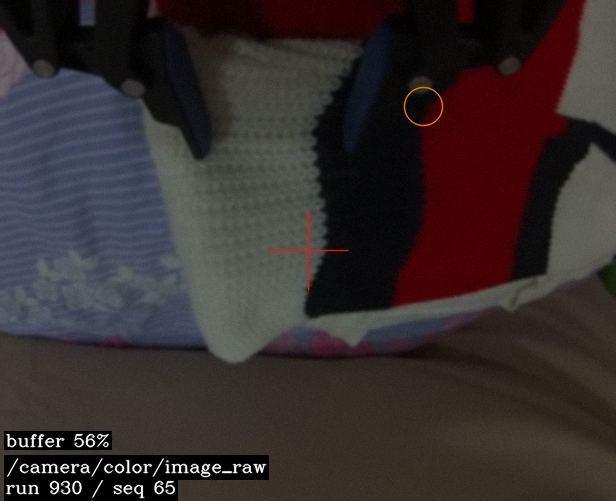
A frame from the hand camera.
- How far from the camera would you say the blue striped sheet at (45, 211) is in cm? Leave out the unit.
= 14.3
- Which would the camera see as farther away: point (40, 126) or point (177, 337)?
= point (177, 337)
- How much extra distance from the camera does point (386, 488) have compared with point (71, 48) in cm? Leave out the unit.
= 13.4
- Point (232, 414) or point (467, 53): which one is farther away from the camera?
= point (232, 414)
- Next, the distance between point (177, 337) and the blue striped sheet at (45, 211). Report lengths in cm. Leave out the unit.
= 16.0
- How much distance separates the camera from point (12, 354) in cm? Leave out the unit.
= 18.6
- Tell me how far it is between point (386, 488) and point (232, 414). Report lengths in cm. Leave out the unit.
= 13.5
